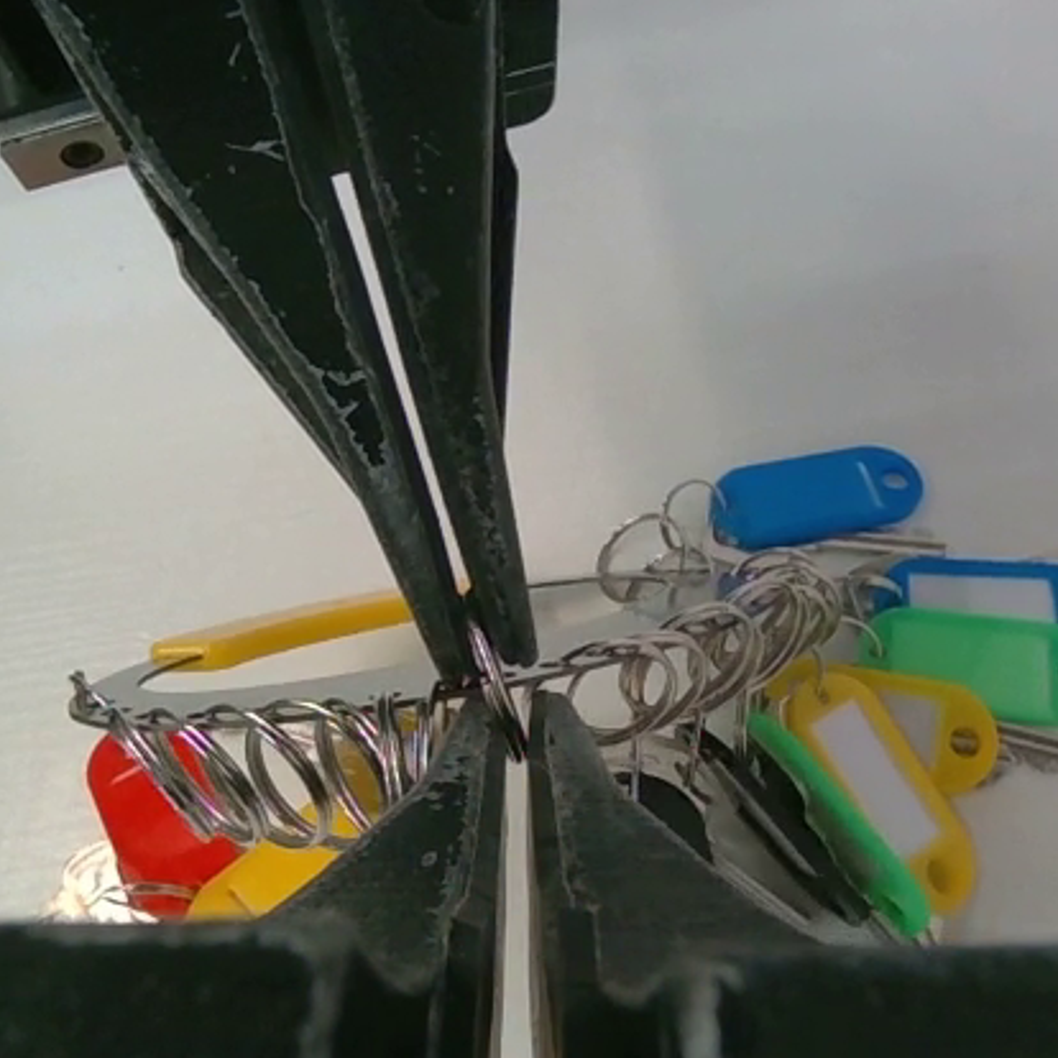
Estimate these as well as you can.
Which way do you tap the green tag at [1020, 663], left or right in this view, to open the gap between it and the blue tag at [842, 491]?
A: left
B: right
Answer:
B
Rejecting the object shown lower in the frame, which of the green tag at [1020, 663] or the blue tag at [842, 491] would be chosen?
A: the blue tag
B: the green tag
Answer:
A
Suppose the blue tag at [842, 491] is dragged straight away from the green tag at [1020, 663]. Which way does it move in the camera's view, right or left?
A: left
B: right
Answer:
A
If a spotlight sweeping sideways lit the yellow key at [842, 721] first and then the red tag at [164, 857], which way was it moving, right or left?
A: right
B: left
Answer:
B
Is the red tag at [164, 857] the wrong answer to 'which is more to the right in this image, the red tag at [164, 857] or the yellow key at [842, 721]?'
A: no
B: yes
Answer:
B
